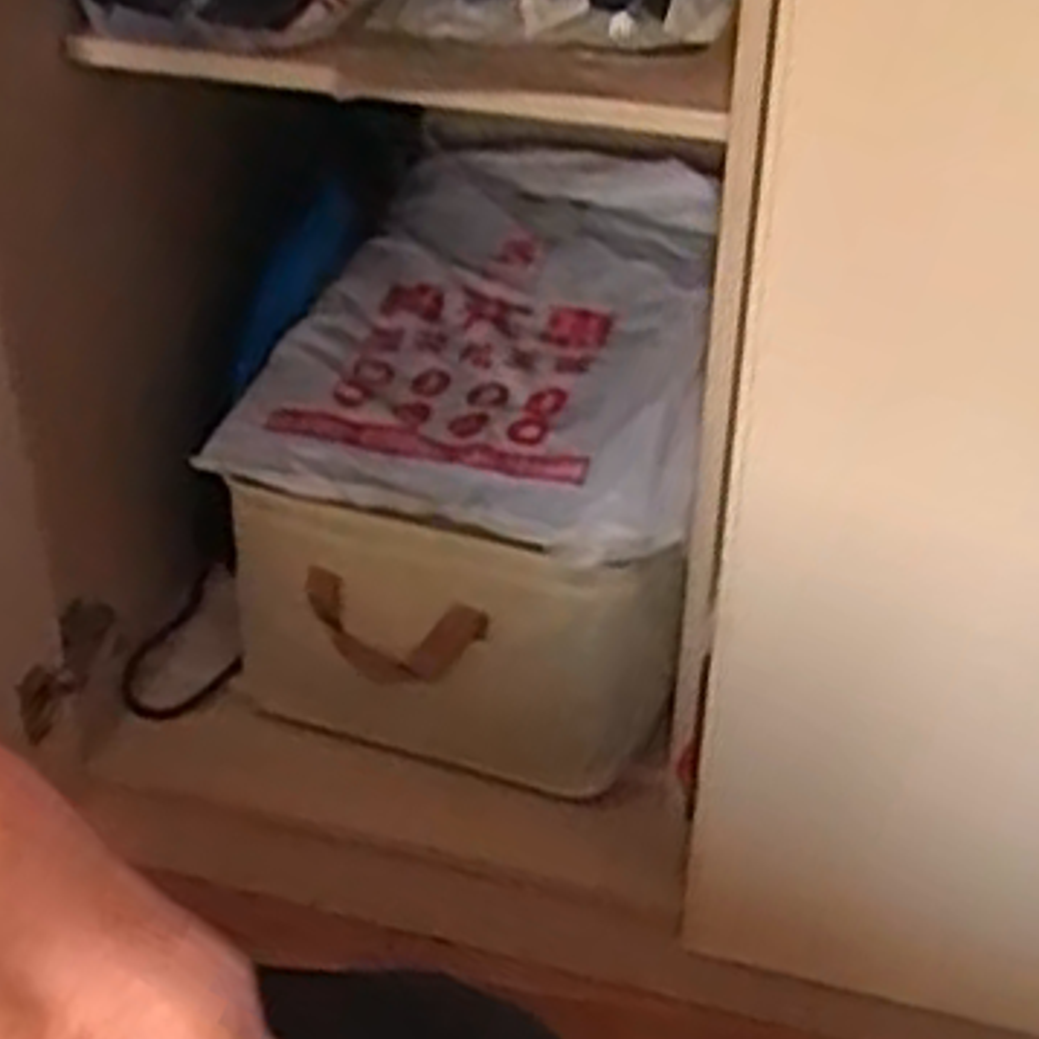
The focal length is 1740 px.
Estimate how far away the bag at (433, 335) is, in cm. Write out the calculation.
Edge pixels: (198, 455), (695, 451)
Physical span ~ 32.8 cm
Apparent span = sqrt((695 - 198)**2 + (455 - 451)**2) = 497 px
Distance from the camera = focal length * physical span / apparent span = 1740 * 32.8 / 497 = 114.8 cm
